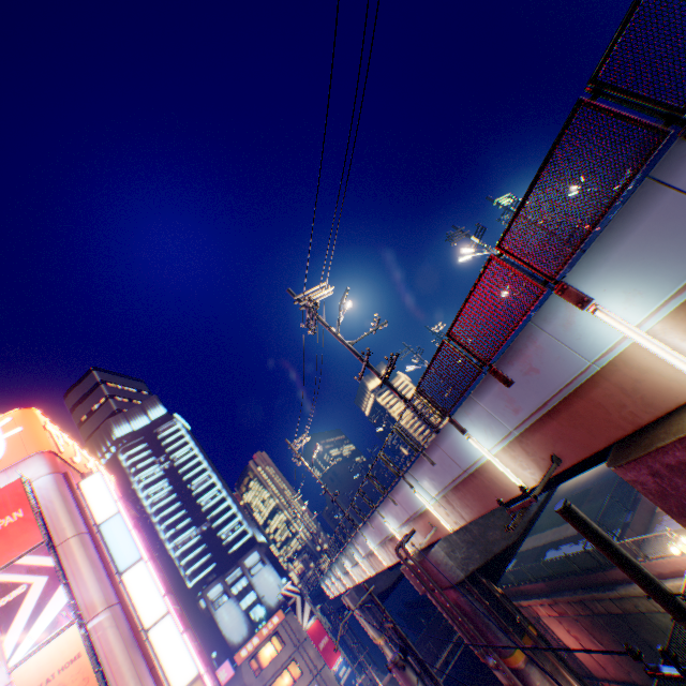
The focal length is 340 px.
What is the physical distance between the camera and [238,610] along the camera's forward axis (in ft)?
196

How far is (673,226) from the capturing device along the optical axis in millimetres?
4535

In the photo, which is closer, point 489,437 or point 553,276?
point 553,276

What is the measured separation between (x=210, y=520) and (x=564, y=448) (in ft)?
246

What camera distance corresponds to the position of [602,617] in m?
21.0

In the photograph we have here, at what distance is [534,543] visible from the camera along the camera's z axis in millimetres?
32625

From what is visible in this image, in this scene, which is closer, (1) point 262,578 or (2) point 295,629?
(2) point 295,629

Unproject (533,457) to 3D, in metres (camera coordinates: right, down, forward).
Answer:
(4.55, 2.73, 8.21)

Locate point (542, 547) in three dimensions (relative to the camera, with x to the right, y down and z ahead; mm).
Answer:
(17830, 18213, 30594)

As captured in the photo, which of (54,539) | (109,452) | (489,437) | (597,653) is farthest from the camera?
(109,452)

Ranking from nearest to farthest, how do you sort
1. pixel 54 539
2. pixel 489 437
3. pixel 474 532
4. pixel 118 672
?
pixel 489 437 → pixel 474 532 → pixel 118 672 → pixel 54 539

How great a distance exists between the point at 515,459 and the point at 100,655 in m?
21.9

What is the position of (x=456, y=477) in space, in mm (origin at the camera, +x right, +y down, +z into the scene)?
(3616, 4302, 10969)

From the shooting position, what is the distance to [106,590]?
61.0ft

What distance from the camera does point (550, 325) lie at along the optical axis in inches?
251

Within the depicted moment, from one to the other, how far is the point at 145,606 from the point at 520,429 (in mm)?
23052

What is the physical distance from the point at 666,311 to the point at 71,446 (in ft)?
117

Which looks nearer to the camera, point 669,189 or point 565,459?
point 669,189

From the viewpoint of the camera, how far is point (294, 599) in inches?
1583

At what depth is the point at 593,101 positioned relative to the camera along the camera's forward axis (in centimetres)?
453

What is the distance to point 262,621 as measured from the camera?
59.2 metres

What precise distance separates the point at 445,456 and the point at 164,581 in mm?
32973

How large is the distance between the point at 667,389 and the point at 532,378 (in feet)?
6.88
